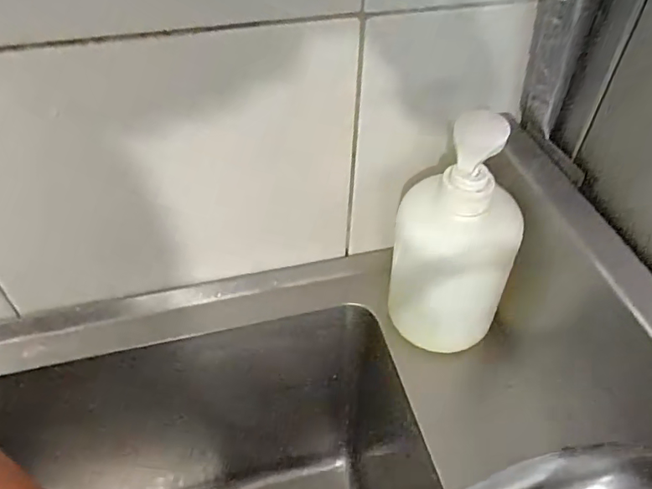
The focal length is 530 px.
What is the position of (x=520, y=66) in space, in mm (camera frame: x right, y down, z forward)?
(149, -137, 409)

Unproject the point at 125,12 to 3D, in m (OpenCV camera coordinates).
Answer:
(-0.109, -0.126, 0.288)

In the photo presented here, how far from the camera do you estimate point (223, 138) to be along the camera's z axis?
1.273 ft

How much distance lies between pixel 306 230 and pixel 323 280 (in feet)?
0.182

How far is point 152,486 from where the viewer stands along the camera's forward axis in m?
0.675

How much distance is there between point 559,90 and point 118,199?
1.224 ft

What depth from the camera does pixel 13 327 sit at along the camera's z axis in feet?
1.525

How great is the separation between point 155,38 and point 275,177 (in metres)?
0.159

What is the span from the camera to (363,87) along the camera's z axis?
392mm

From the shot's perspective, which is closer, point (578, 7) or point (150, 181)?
point (578, 7)

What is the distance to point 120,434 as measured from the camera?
587mm

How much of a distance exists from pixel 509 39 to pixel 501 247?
0.506 ft

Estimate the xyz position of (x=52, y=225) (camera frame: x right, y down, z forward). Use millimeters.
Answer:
(-268, -18, 520)

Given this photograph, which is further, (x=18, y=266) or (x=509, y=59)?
(x=18, y=266)

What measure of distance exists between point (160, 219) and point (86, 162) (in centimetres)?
8.7

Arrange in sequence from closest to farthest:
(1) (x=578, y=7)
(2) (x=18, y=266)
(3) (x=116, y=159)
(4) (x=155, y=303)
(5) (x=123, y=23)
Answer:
(5) (x=123, y=23) → (1) (x=578, y=7) → (3) (x=116, y=159) → (4) (x=155, y=303) → (2) (x=18, y=266)

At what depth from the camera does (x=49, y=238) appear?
1.754 feet

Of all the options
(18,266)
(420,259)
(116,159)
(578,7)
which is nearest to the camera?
(578,7)

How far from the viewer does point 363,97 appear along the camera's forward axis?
40.3cm

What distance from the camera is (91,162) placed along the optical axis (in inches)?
17.41

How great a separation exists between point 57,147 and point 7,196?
4.18 inches

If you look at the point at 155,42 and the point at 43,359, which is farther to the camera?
the point at 43,359

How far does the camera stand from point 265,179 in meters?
0.452
